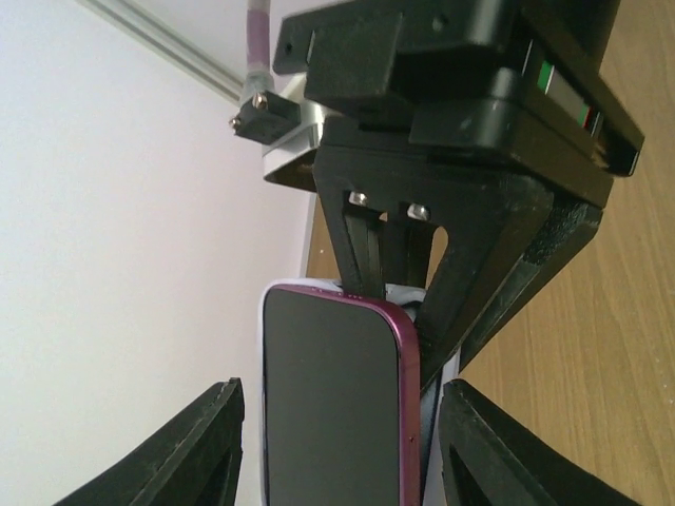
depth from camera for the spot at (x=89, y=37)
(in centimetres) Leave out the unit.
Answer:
50.8
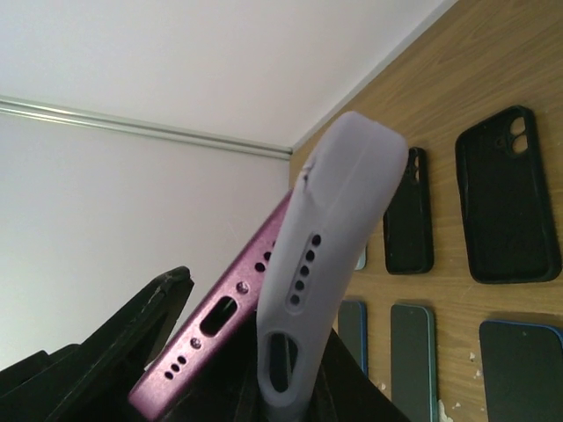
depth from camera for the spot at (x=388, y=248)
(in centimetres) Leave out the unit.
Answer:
44.4
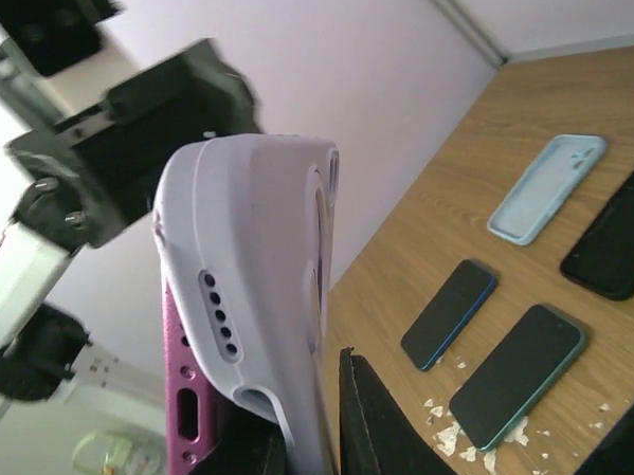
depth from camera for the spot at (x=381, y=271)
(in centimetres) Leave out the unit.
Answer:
71.3
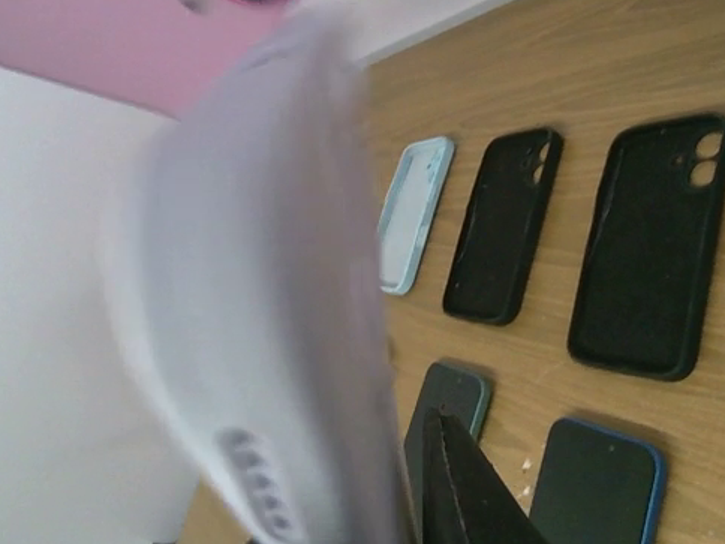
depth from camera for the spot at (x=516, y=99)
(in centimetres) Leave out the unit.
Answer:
48.0
